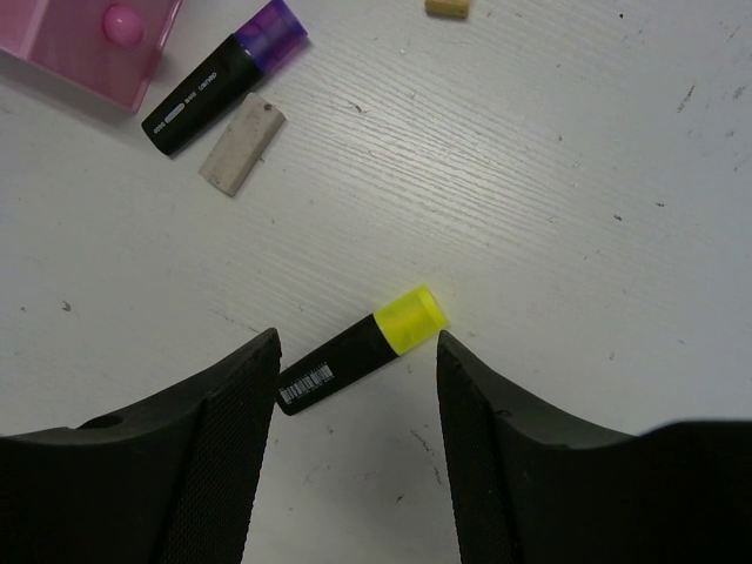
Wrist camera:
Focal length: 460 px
In the real world, the longest dimension of the whitish eraser at (256, 122) is about 5 centimeters.
The camera sees the yellow-ended black highlighter at a depth of 24 centimeters.
The whitish eraser at (256, 122) is roughly 2 centimeters across.
